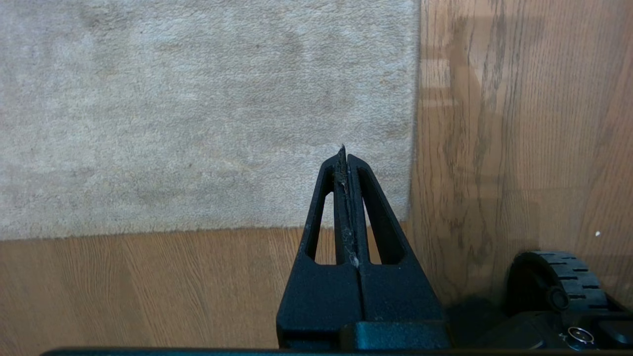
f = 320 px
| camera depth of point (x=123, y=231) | 54.5 cm |
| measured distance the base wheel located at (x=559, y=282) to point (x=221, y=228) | 50.1 cm |
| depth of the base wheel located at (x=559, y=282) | 43.2 cm |
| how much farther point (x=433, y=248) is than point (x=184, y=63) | 9.0 cm |
